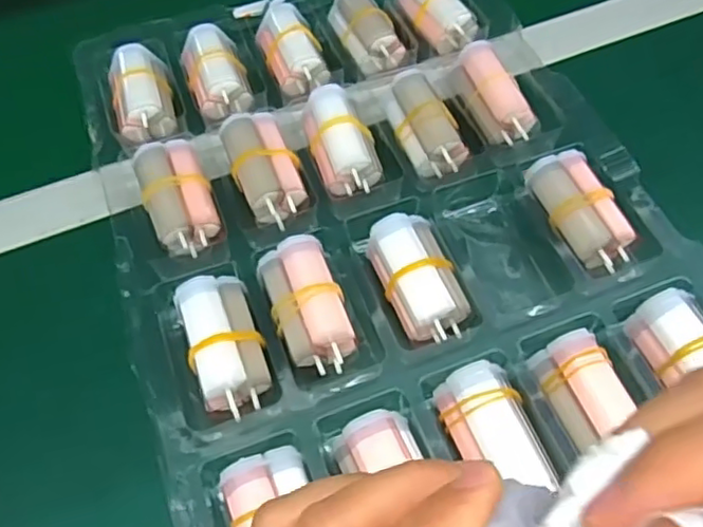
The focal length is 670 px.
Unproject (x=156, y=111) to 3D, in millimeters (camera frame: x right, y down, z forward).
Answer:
(-119, -94, 413)

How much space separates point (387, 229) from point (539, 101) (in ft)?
0.47

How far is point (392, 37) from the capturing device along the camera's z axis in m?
0.43

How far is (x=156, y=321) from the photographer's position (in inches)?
13.28

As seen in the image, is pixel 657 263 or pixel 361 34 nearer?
pixel 657 263

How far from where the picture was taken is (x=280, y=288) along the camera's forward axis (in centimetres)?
33.9

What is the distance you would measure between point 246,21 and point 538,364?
30.3 centimetres

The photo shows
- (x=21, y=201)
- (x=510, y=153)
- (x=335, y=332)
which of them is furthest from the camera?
(x=21, y=201)

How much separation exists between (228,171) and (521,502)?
279 millimetres

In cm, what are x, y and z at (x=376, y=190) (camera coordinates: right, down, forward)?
(1.5, -4.4, 40.0)

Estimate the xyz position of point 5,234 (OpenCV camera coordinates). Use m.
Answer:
(-0.230, -0.019, 0.453)

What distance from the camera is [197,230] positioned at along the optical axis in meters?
0.37

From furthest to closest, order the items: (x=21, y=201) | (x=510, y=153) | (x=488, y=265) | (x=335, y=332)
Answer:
(x=21, y=201) > (x=510, y=153) > (x=488, y=265) > (x=335, y=332)

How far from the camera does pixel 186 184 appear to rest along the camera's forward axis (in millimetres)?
373

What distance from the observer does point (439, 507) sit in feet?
0.48

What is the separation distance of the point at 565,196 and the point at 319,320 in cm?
15.0

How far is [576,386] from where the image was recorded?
30.7 centimetres

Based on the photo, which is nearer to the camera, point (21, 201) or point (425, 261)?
point (425, 261)

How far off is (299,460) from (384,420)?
0.04 metres

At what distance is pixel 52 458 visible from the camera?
0.38 meters

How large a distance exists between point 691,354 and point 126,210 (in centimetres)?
29.8

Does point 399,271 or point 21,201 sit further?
point 21,201

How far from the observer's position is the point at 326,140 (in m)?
0.39
